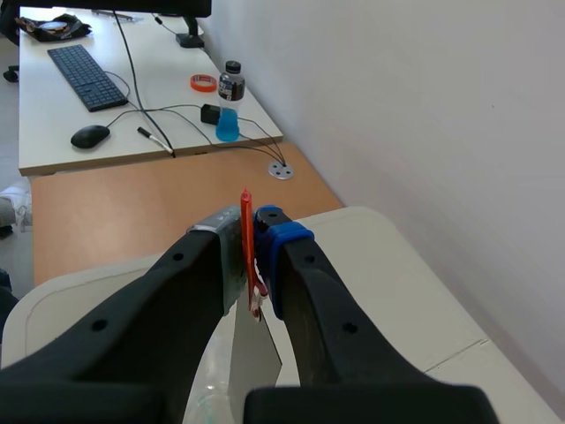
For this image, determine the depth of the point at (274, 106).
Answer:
1112 mm
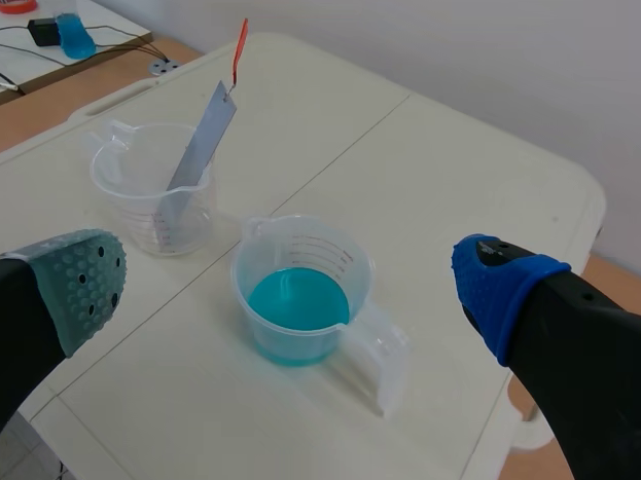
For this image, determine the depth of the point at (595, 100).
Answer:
553 mm
